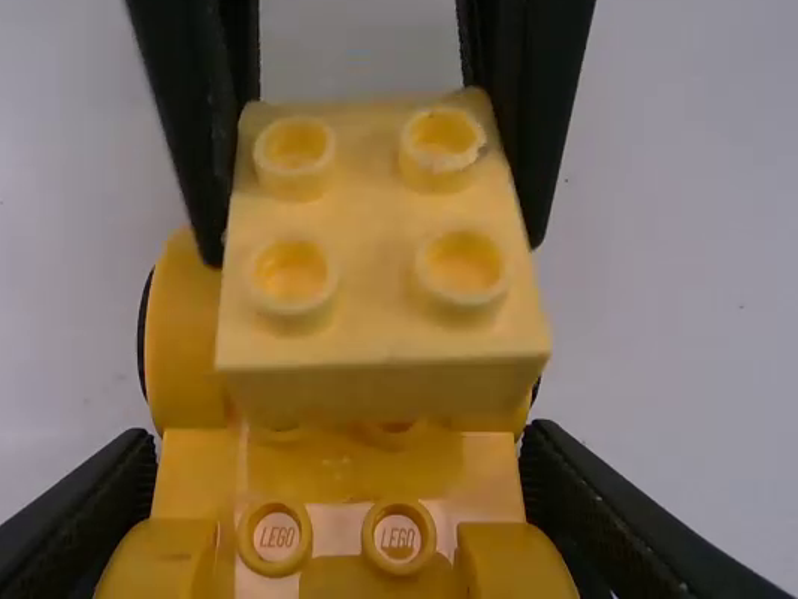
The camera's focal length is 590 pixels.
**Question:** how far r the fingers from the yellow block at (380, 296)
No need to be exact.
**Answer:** 0.05 m

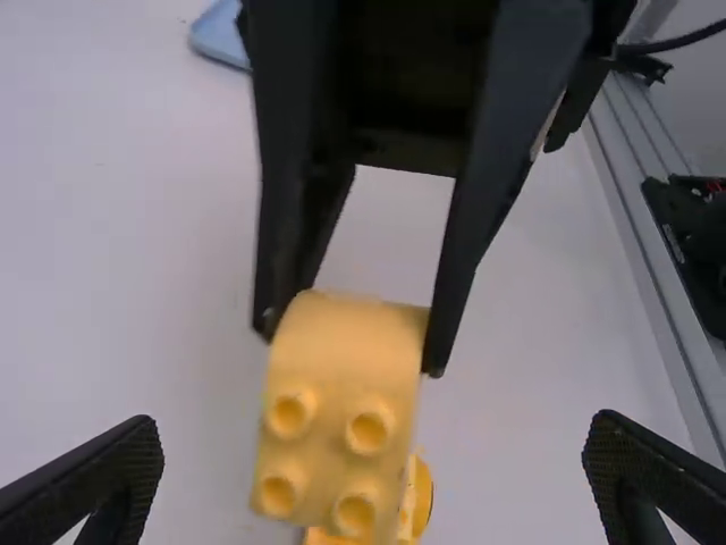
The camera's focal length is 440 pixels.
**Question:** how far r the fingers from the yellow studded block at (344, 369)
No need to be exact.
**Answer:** 0.02 m

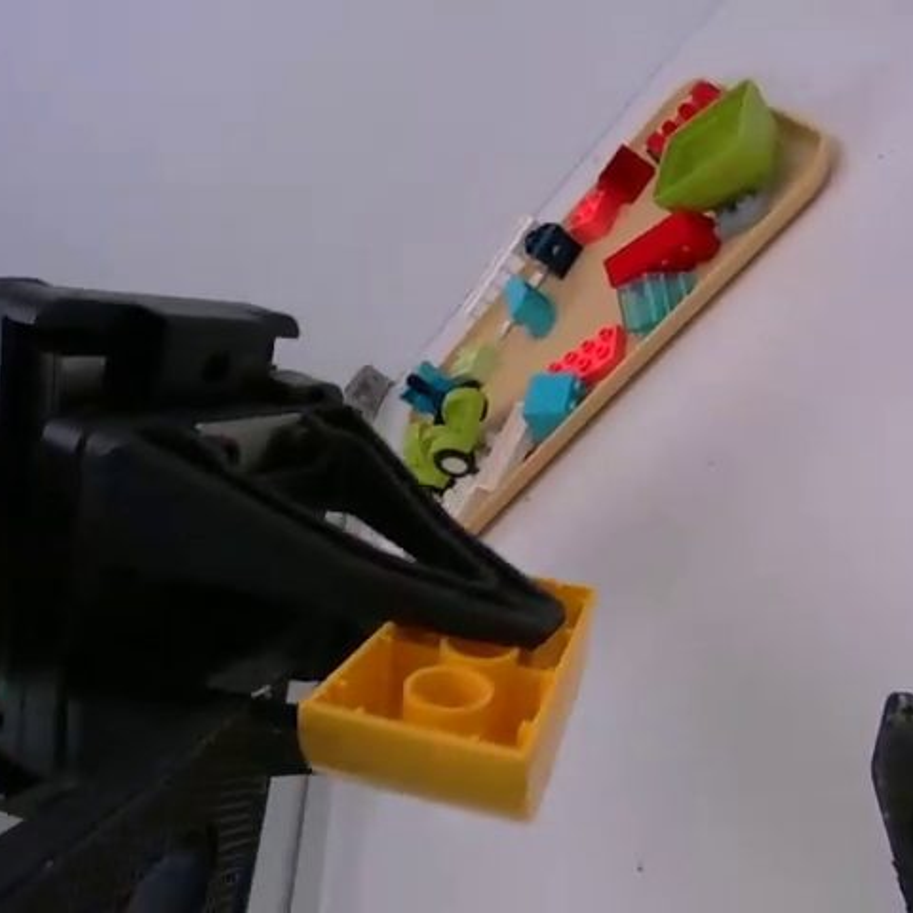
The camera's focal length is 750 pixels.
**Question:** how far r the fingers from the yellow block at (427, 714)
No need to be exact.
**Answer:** 0.02 m

